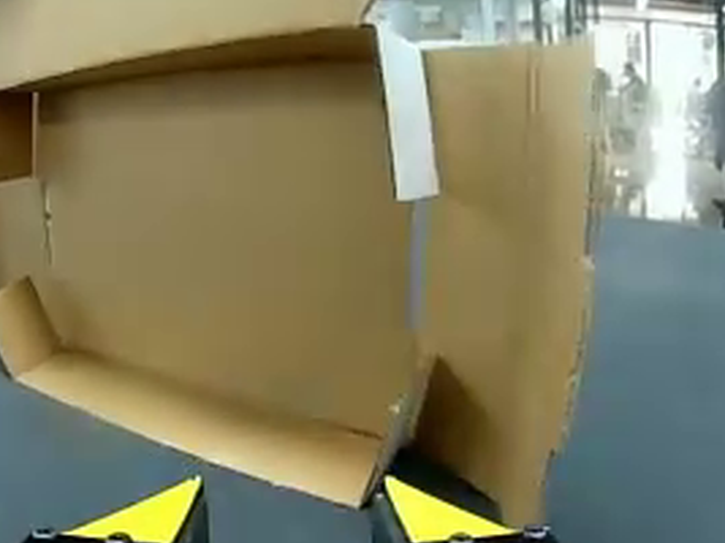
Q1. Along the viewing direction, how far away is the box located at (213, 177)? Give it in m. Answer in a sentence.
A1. The scene depth at the box located at (213, 177) is 0.201 m.

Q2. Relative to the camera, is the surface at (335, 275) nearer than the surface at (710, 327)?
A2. Yes

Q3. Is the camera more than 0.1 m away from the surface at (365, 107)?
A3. Yes

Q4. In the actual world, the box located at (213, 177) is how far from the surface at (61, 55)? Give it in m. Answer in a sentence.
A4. The vector from the box located at (213, 177) to the surface at (61, 55) has a length of 0.073 m.

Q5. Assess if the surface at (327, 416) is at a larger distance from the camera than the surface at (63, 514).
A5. Yes

